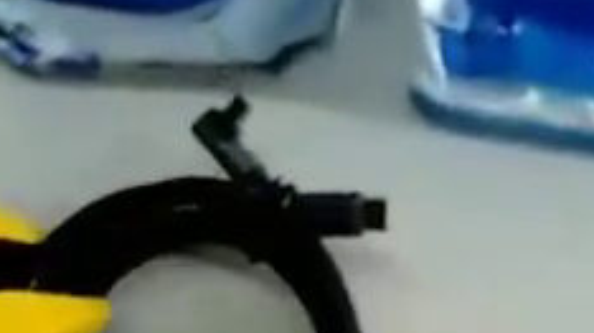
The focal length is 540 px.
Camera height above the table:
0.141m
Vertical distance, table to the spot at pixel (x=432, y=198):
0.000m
